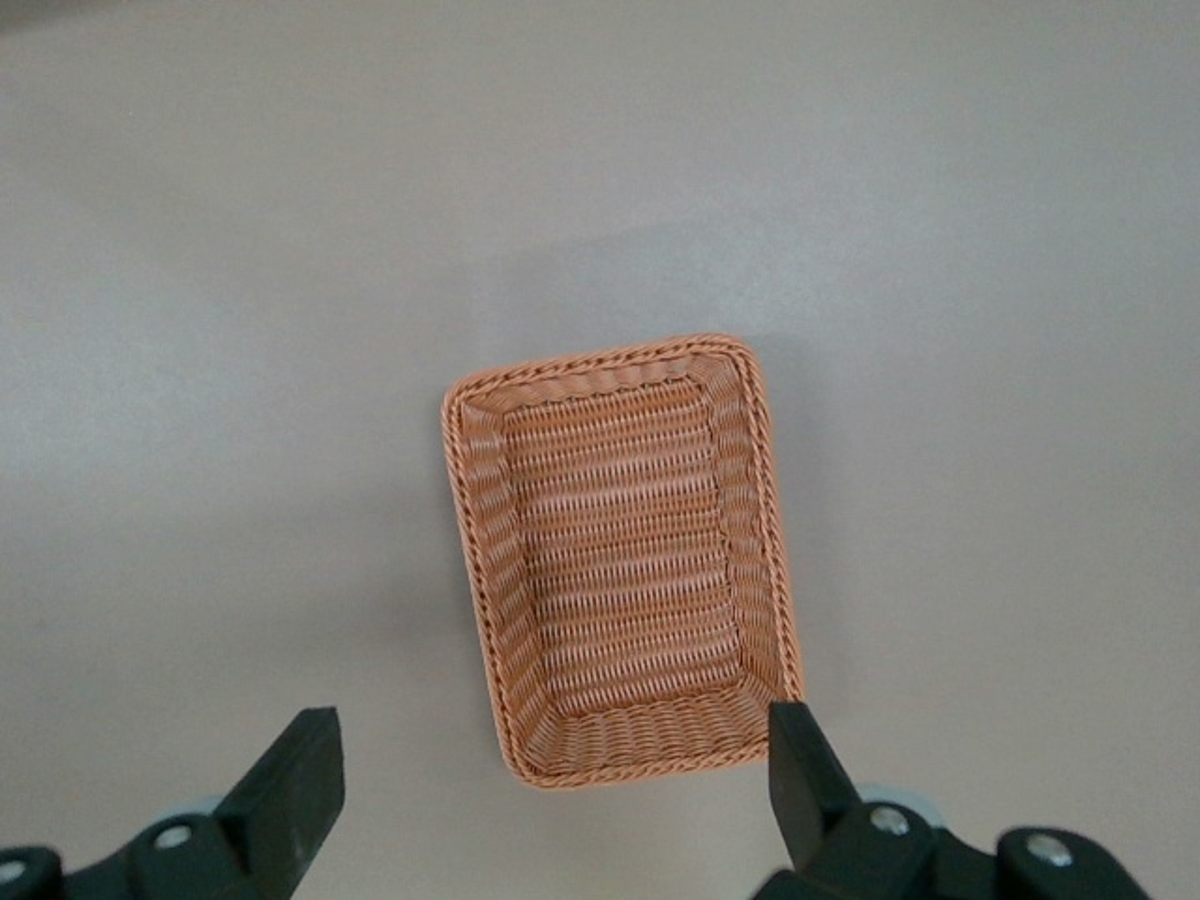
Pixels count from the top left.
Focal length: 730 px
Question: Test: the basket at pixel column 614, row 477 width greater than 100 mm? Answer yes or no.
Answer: Yes.

